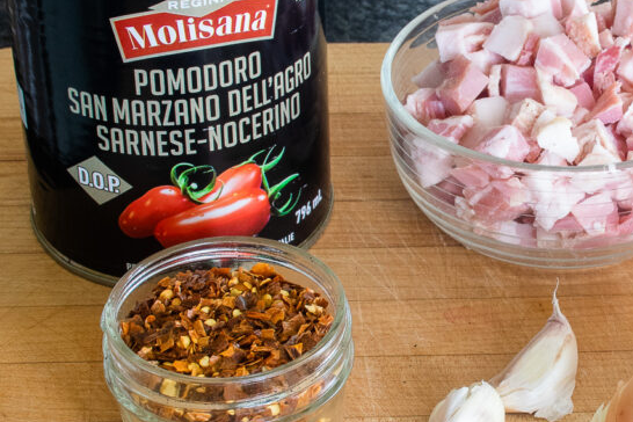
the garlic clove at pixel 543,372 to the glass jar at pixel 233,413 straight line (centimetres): 10.9
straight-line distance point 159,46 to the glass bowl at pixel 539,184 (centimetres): 12.8
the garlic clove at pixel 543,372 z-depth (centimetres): 63.4
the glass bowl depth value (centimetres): 65.1
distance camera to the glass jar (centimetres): 57.1
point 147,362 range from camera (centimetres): 57.5
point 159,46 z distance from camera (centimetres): 60.6
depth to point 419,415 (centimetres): 63.2
